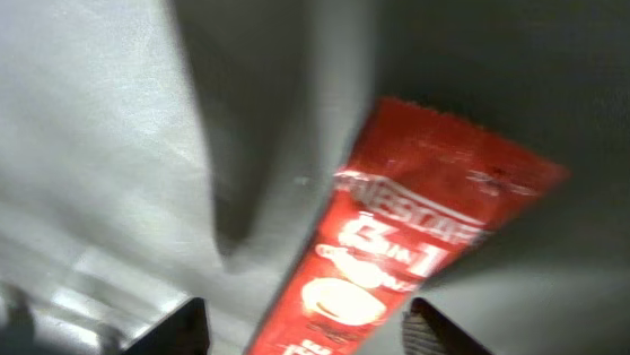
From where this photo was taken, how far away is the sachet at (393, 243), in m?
Roughly 0.078 meters from the viewpoint.
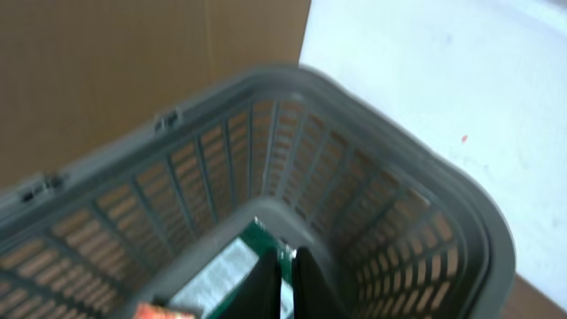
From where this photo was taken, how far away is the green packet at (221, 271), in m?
Roughly 0.418 meters from the viewpoint.
